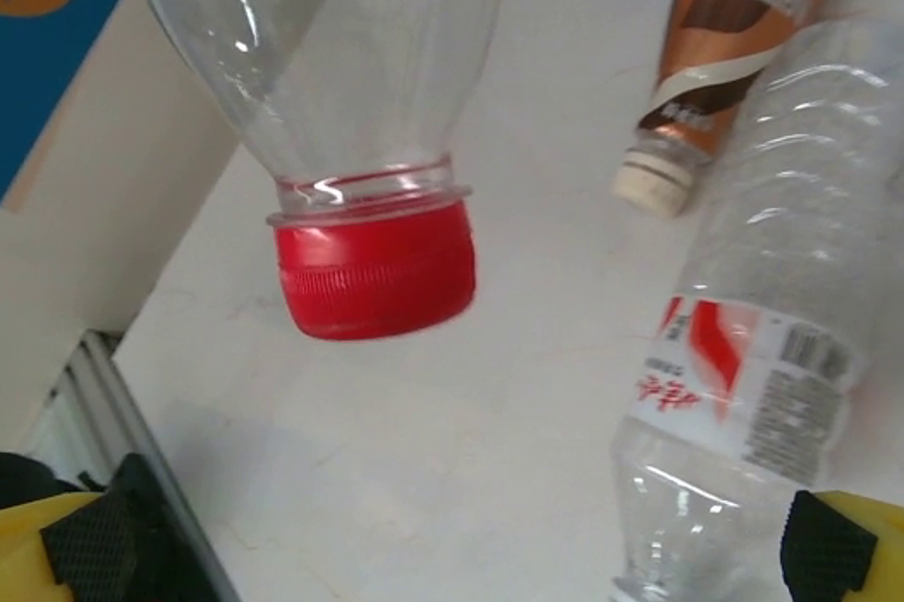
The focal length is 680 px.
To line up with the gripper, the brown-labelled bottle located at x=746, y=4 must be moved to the left in this image.
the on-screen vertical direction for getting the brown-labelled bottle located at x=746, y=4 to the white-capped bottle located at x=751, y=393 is down
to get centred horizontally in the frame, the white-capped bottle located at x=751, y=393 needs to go left.
